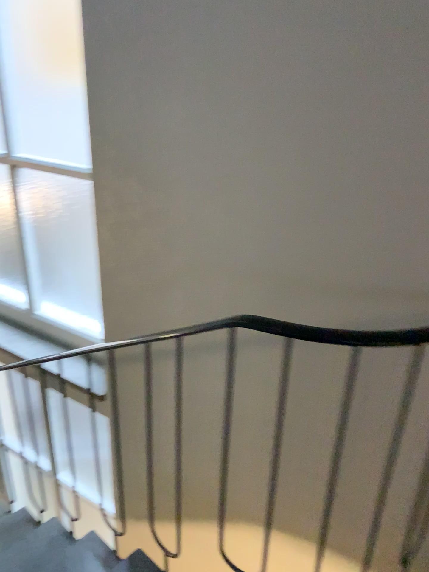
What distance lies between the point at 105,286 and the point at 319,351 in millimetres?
923

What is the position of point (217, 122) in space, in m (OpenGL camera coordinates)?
(0.01, 0.47, -1.42)

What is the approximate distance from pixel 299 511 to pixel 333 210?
114 centimetres

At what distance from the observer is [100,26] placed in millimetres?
1551

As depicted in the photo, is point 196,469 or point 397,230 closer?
point 397,230

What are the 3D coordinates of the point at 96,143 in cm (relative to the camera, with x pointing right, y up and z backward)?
(-43, 50, -173)

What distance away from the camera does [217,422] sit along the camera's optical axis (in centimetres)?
188

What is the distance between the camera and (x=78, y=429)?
296 centimetres

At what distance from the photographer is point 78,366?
2.48m

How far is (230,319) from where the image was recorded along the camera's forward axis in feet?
4.32

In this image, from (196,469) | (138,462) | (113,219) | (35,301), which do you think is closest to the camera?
(113,219)

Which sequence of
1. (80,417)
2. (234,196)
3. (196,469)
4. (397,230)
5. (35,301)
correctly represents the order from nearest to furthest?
(397,230) → (234,196) → (196,469) → (35,301) → (80,417)

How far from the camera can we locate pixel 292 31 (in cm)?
121

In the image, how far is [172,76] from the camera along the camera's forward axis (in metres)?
1.45

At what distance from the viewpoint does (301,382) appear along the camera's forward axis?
60.2 inches

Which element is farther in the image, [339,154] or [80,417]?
[80,417]

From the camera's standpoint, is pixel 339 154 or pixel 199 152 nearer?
pixel 339 154

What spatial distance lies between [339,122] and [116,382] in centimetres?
143

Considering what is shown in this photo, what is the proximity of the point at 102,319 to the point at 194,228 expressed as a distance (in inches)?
26.6

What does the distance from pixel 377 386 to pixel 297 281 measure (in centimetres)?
39

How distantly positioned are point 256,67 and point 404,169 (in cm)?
48

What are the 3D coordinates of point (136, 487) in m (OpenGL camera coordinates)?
(-0.37, -0.99, -2.27)

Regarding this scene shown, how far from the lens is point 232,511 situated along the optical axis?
1.94 meters
